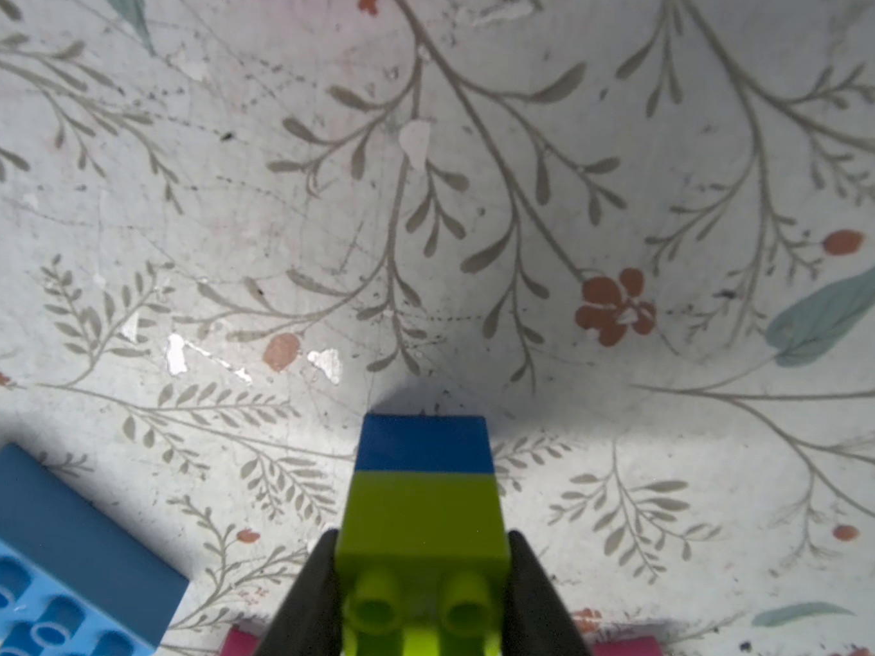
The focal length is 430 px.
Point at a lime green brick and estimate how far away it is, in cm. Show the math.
Position in the image: (422, 552)
Edge pixels: (339, 577), (505, 583)
Apparent size = sqrt((505 - 339)^2 + (583 - 577)^2) = 166 px
True size: about 3.0 cm
Depth = focal length * true size / apparent size = 430 * 3.0 / 166 = 7.8 cm
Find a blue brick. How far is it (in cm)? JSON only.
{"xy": [32, 568], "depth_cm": 10.6}
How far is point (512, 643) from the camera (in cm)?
7.6
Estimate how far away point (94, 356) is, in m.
0.106
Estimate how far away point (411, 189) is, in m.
0.091
